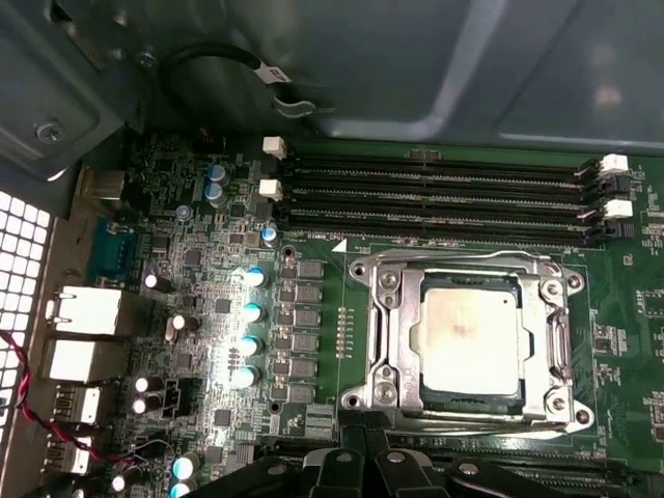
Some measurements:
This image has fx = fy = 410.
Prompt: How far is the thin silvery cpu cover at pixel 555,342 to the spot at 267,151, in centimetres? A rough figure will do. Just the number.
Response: 15

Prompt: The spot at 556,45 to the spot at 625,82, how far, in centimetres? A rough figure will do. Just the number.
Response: 4

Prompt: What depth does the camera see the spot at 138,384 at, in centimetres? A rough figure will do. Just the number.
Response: 16

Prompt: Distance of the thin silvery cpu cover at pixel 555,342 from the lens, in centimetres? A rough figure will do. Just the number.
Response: 17

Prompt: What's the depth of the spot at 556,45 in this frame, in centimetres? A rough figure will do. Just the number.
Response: 13

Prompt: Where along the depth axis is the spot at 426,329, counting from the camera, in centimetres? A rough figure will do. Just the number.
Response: 17

